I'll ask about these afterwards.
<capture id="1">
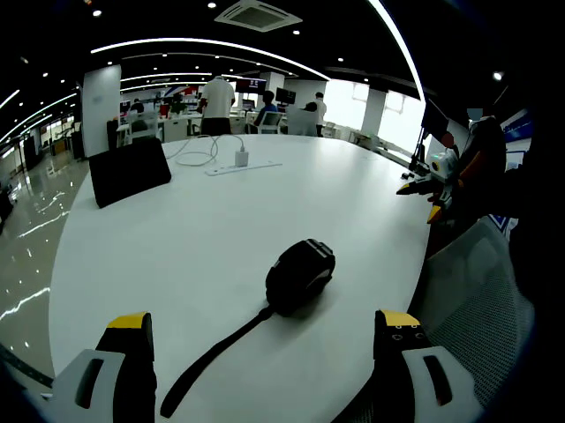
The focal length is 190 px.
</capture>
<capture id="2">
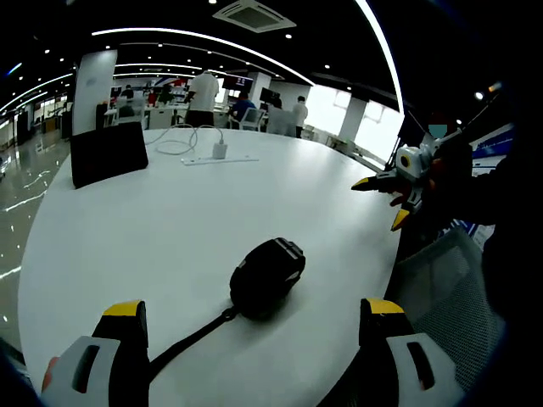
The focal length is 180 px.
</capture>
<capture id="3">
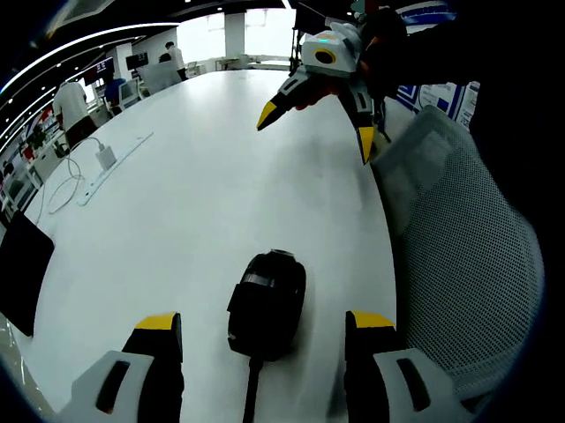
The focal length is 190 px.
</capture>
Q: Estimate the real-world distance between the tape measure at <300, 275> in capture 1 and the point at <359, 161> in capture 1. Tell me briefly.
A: It comes to 113.6 cm.
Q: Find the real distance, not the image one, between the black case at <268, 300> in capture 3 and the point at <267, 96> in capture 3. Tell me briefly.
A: They're about 75.0 cm apart.
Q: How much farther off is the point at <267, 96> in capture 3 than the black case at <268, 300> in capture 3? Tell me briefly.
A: It's 51.4 cm deeper.
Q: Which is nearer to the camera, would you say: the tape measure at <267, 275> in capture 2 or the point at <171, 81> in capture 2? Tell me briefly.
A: The tape measure at <267, 275> in capture 2 sits closer.
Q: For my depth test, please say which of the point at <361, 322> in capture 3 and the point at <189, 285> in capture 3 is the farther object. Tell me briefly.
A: It's the point at <189, 285> in capture 3.
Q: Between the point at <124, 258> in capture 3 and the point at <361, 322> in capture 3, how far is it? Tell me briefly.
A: Around 27.6 cm, point to point.
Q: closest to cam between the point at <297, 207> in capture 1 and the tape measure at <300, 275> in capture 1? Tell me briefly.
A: Looks like the tape measure at <300, 275> in capture 1.
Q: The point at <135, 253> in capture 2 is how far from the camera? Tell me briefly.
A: About 21.1 cm.
